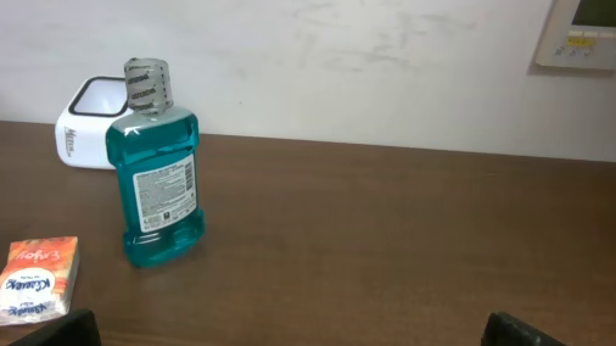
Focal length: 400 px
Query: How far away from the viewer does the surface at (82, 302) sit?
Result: 30.3 cm
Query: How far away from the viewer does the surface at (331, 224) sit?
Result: 43.2 cm
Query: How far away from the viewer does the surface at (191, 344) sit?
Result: 27.9 cm
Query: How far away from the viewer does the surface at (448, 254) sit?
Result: 40.3 cm
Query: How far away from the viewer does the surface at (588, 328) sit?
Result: 33.0 cm
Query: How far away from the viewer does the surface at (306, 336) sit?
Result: 29.5 cm
